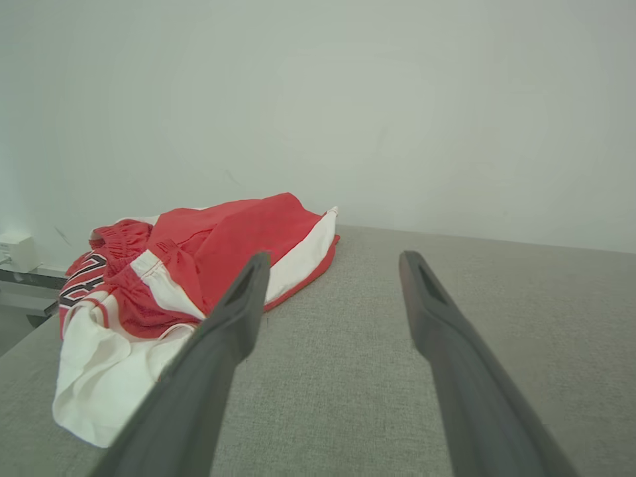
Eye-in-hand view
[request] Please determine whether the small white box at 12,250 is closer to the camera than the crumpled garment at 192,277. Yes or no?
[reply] No
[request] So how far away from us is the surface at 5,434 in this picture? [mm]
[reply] 214 mm
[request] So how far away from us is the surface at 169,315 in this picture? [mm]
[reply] 272 mm
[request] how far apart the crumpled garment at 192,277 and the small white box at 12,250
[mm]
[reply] 876 mm
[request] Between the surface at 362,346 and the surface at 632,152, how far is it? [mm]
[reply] 671 mm
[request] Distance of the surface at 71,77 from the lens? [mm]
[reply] 673 mm
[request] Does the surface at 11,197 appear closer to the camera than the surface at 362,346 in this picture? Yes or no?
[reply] No
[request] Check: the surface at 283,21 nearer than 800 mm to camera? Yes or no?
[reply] Yes
